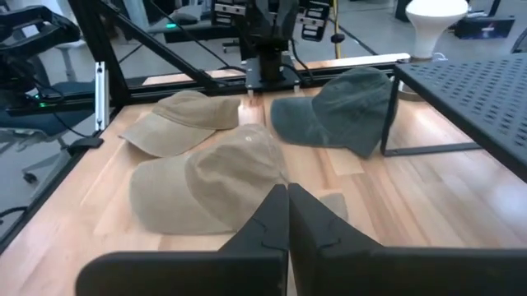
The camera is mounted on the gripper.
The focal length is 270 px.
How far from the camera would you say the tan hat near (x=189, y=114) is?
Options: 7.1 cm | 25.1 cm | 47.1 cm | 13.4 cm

47.1 cm

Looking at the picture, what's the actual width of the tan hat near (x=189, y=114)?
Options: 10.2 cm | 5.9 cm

10.2 cm

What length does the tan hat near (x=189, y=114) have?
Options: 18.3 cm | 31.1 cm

18.3 cm

